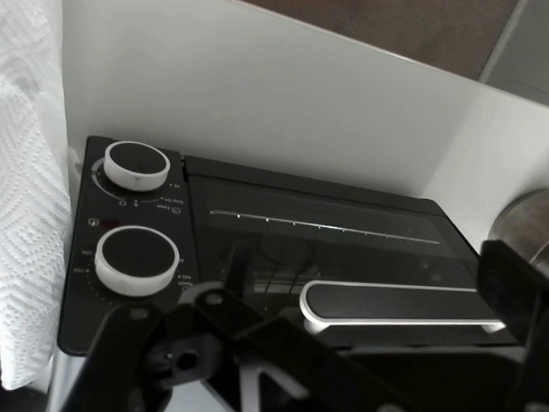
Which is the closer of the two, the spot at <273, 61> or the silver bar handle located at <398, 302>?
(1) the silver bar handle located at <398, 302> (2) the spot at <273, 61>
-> (1)
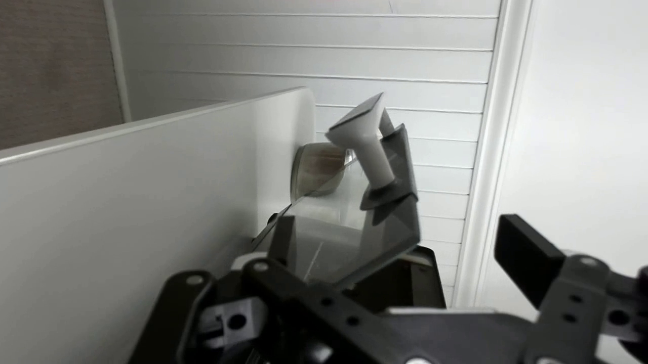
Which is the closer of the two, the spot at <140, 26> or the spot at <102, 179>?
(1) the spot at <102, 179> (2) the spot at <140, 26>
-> (1)
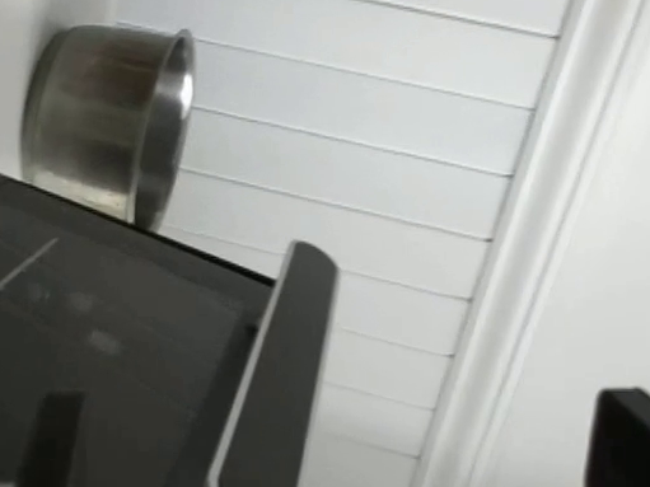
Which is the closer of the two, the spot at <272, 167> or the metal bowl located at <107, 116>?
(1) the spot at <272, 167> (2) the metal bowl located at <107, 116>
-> (2)
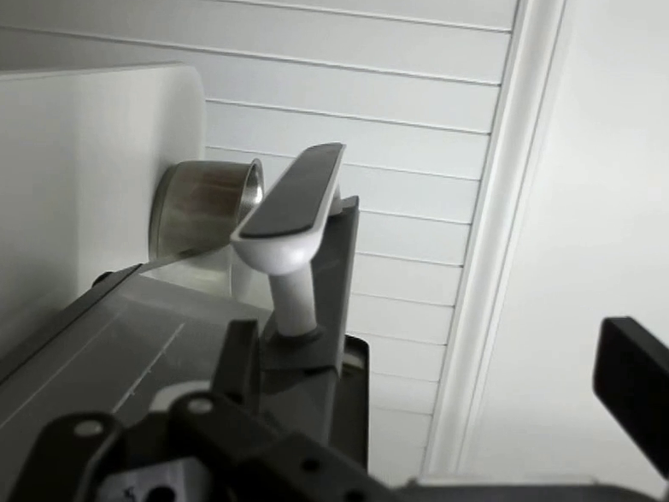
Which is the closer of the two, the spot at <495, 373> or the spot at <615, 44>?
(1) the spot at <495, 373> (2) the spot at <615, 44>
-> (2)
